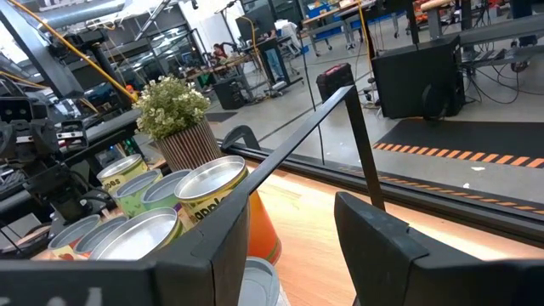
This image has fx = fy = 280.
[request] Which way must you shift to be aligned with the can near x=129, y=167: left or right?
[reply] left
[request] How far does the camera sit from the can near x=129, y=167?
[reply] 40.4 centimetres
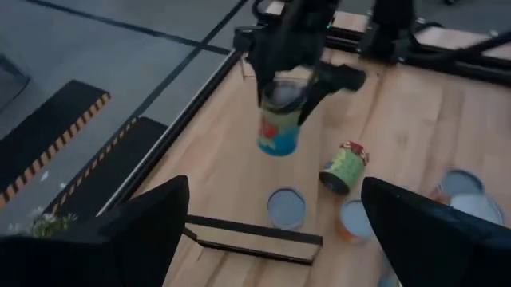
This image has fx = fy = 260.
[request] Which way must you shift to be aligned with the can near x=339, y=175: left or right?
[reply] right
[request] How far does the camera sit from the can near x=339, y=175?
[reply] 46.8 centimetres
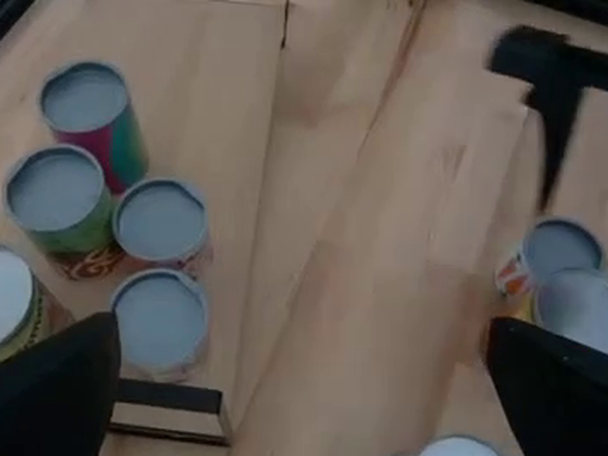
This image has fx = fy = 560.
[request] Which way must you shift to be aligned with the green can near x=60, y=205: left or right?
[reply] left
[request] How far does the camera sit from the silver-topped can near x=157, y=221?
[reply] 37.5 centimetres
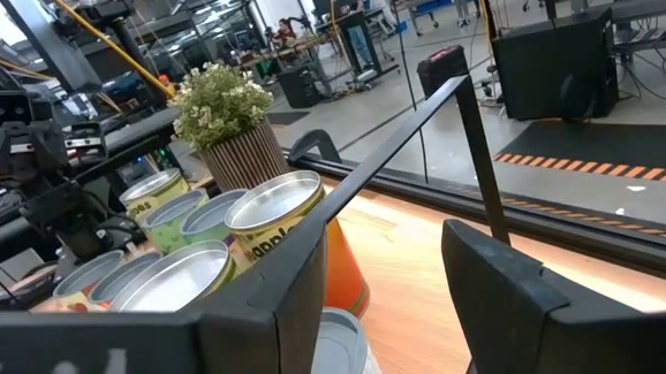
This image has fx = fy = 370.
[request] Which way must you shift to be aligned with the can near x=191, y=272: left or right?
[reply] left
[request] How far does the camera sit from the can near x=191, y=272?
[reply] 20.2 centimetres
